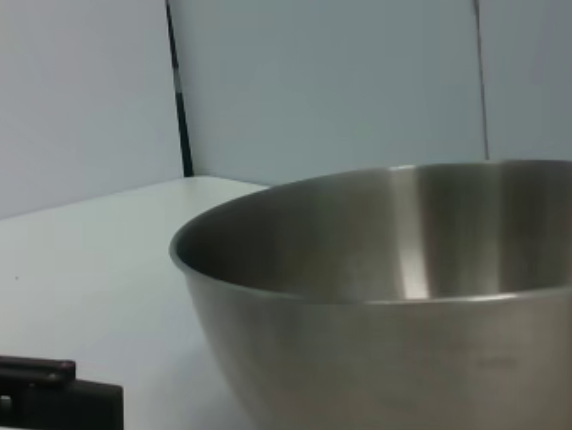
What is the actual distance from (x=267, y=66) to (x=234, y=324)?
57.1 centimetres

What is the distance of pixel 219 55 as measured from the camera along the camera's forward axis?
3.200 ft

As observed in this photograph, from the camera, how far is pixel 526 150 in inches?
27.79

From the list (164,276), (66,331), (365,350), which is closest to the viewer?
(365,350)

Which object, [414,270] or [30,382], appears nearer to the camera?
[30,382]

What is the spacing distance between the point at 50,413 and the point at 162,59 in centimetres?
70.2

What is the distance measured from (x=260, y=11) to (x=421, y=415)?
2.012ft

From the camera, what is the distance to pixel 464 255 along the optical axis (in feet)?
1.65

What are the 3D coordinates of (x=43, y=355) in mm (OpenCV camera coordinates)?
(-134, 77, 582)

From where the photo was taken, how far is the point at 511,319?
330mm

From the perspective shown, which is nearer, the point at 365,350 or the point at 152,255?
the point at 365,350

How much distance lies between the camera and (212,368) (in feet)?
1.77

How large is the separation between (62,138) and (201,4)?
0.18m

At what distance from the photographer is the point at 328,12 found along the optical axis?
83.5cm

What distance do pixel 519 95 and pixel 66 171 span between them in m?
0.46

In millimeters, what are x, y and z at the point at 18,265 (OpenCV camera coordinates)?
(-200, 38, 780)

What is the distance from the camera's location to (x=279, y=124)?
0.93 metres

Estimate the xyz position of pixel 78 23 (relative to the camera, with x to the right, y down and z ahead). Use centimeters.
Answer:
(-19.2, -17.7, 95.7)

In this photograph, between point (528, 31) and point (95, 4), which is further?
point (95, 4)

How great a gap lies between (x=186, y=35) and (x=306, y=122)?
7.53 inches

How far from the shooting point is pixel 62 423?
1.167ft

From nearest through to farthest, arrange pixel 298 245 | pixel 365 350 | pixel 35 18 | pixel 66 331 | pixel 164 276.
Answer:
pixel 365 350 < pixel 298 245 < pixel 66 331 < pixel 164 276 < pixel 35 18

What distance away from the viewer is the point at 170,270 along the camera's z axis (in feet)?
2.38
